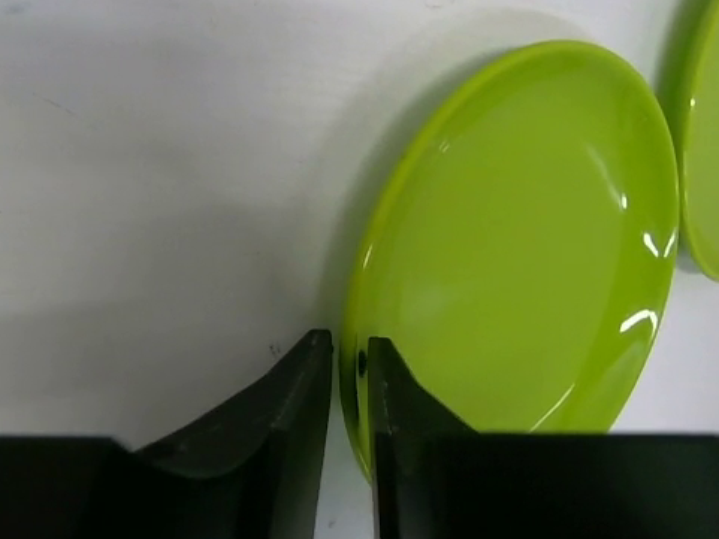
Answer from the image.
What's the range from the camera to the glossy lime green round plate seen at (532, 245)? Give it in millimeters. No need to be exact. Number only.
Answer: 184
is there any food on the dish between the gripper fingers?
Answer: no, it's empty
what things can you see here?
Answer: two green plates, dark gripper fingers, a white surface
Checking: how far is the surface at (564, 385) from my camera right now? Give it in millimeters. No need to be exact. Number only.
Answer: 214
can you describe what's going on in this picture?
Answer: a dark gripper has its fingers on either side of the rim of a shiny green plate on a white surface, with another green one partly in view at the right.
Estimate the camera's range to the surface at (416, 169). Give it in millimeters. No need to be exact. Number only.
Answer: 149
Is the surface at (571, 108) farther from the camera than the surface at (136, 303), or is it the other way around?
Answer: surface at (571, 108)
